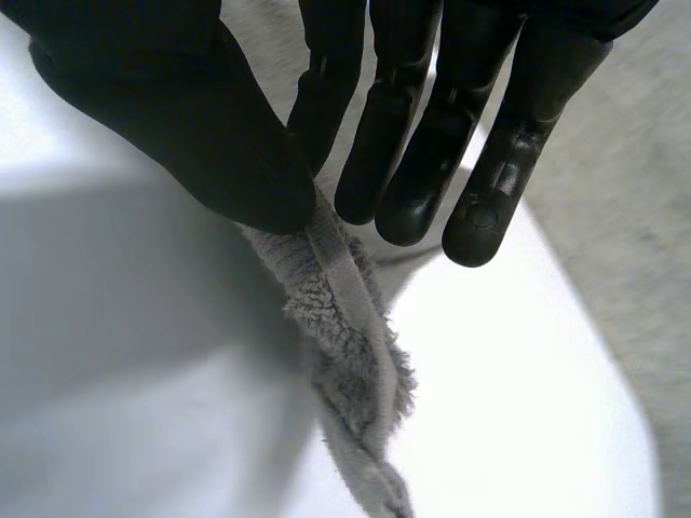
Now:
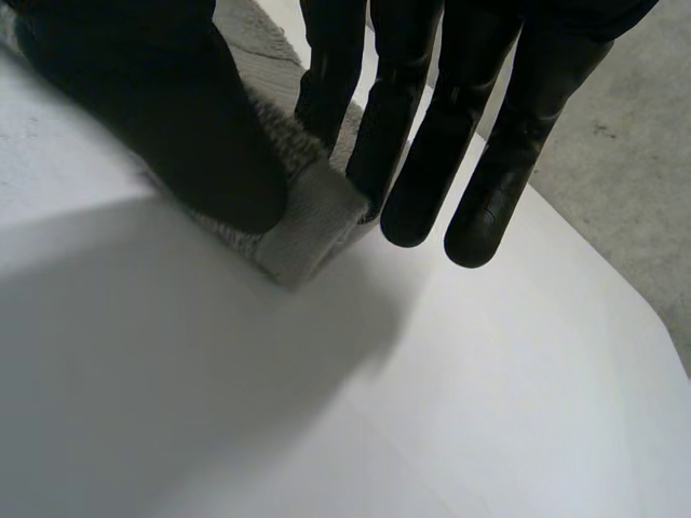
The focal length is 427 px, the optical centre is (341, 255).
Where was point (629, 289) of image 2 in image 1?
[629, 399]
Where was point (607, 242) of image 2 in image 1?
[621, 345]
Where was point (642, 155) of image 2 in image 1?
[683, 276]
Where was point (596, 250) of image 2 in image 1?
[608, 350]
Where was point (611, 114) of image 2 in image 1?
[664, 227]
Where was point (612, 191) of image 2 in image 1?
[641, 300]
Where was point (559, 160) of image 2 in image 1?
[598, 254]
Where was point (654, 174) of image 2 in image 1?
[689, 297]
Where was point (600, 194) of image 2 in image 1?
[629, 299]
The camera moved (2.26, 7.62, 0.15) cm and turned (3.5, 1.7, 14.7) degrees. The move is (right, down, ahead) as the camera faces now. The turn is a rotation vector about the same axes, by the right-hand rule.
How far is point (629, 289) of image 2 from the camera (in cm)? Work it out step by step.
Same point in image 1: (629, 399)
Lens distortion: small
With the camera's turn undone = (629, 399) rotated by (-3.5, -1.7, -14.7) degrees = (646, 348)
Parallax in y = 348 - 289 = 59 px
Pixels from centre = 348 - 255 = 93 px
Depth = (focal length × move down - pixels from centre × move ahead) / parallax = (427 × 7.62 - 93 × 0.15) / 59 = (3253.74 - 13.95) / 59 = 3239.79 / 59 = 54.9 cm
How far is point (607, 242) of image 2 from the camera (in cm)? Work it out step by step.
Same point in image 1: (621, 345)
Lens distortion: small
With the camera's turn undone = (621, 345) rotated by (-3.5, -1.7, -14.7) degrees = (623, 298)
Parallax in y = 298 - 242 = 56 px
Pixels from centre = 298 - 255 = 43 px
Depth = (focal length × move down - pixels from centre × move ahead) / parallax = (427 × 7.62 - 43 × 0.15) / 56 = (3253.74 - 6.45) / 56 = 3247.29 / 56 = 58.0 cm
